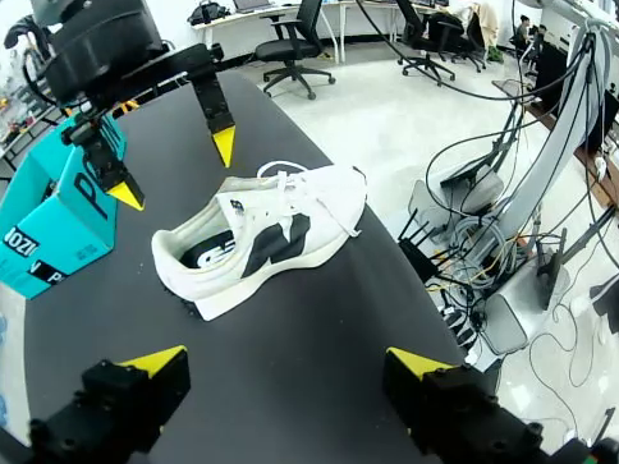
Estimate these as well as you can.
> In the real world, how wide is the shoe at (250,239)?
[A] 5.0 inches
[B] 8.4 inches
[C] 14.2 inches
A
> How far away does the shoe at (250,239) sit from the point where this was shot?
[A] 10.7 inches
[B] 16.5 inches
A
